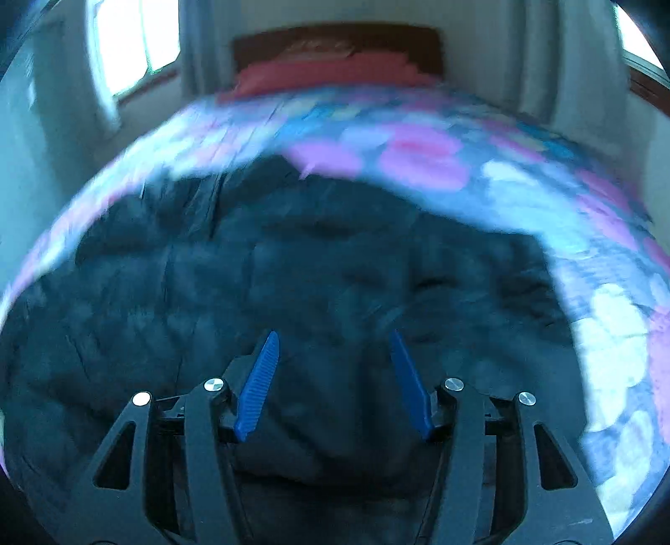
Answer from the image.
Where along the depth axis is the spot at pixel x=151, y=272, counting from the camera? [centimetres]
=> 16.9
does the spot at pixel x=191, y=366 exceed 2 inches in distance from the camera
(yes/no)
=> yes
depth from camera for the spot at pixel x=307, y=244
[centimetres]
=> 18.0
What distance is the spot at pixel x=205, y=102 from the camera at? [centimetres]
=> 99.5
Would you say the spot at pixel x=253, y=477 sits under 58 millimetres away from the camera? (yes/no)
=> no
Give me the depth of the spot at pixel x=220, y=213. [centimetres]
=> 21.3
